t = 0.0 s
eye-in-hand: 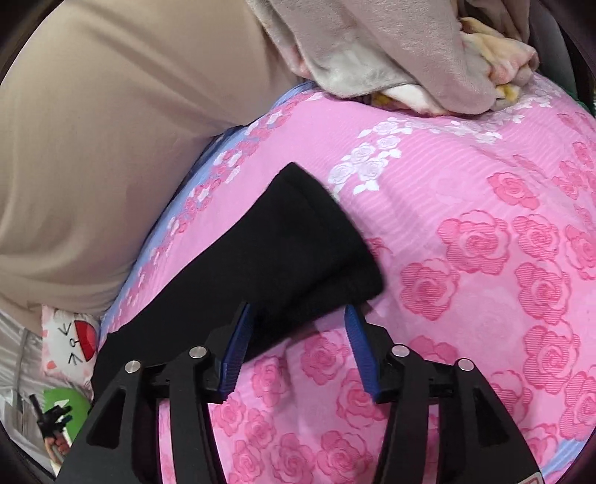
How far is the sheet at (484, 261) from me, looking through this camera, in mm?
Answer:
It's about 89 millimetres away.
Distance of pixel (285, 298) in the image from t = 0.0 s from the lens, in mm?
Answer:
That's 149 millimetres.
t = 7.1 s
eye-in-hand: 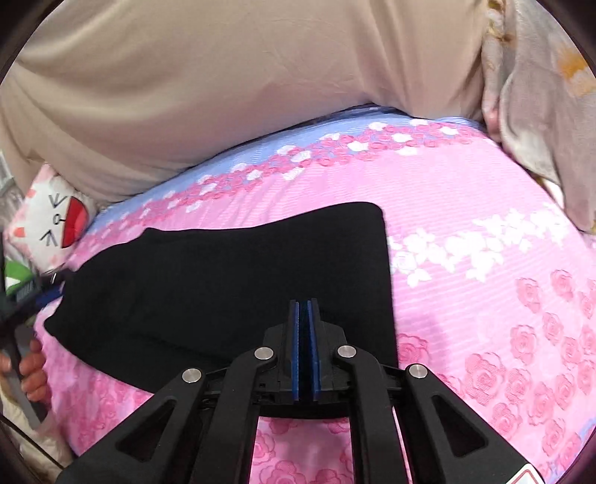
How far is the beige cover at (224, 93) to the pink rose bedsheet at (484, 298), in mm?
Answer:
They're about 510 millimetres apart.
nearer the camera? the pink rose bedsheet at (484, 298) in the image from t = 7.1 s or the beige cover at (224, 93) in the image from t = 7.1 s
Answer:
Going with the pink rose bedsheet.
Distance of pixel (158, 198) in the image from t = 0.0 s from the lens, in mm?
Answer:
Its depth is about 500 millimetres.
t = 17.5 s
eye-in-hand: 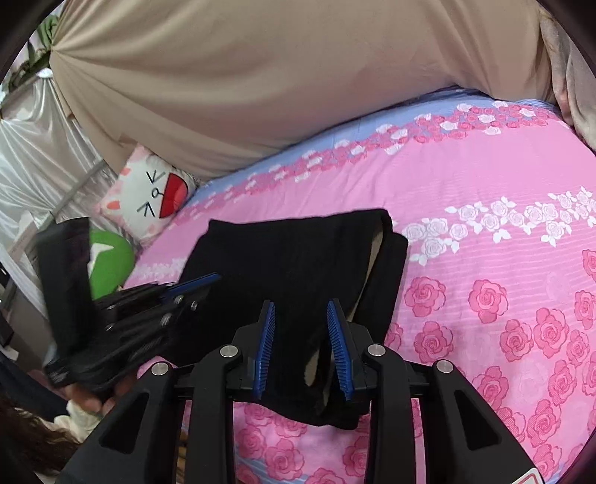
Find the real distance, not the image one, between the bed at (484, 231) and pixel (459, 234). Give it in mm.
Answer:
~30 millimetres
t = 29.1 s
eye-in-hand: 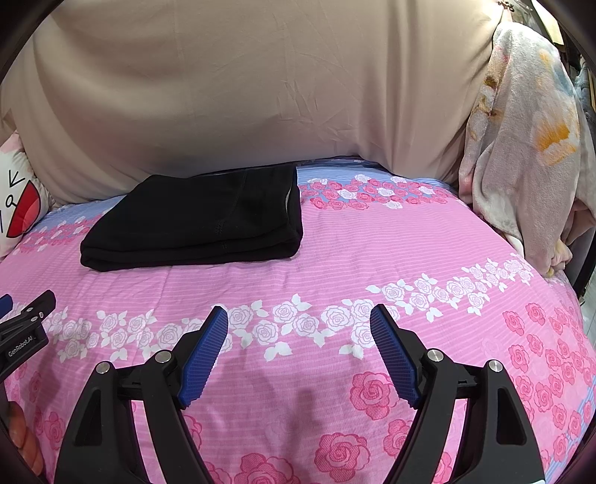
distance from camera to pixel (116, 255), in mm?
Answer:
Estimated at 224 millimetres.
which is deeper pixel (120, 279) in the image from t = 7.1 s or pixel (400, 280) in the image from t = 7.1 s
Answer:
Pixel (120, 279) in the image from t = 7.1 s is the more distant one.
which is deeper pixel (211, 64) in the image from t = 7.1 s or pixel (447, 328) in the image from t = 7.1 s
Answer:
Pixel (211, 64) in the image from t = 7.1 s, I'd say.
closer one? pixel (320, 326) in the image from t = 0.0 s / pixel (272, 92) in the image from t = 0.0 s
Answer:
Pixel (320, 326) in the image from t = 0.0 s, by the look of it.
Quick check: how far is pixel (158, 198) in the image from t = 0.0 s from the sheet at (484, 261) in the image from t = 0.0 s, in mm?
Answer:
That's roughly 629 millimetres.
